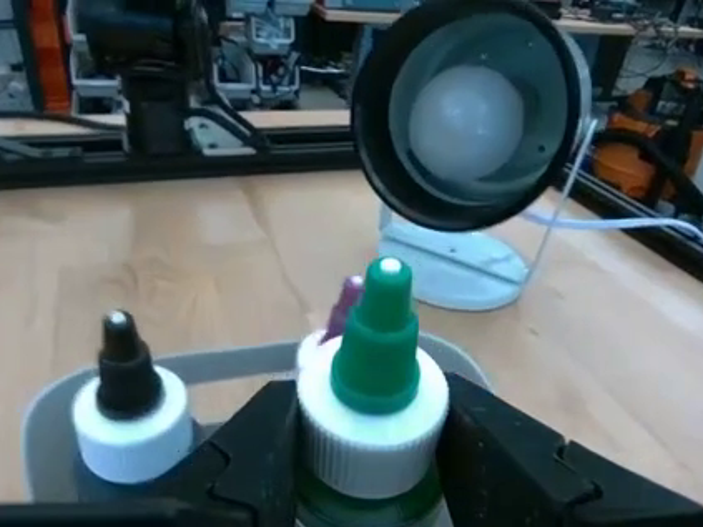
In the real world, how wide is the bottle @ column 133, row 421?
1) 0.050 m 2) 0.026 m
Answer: 2) 0.026 m
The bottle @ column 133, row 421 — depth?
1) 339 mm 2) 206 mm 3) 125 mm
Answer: 3) 125 mm
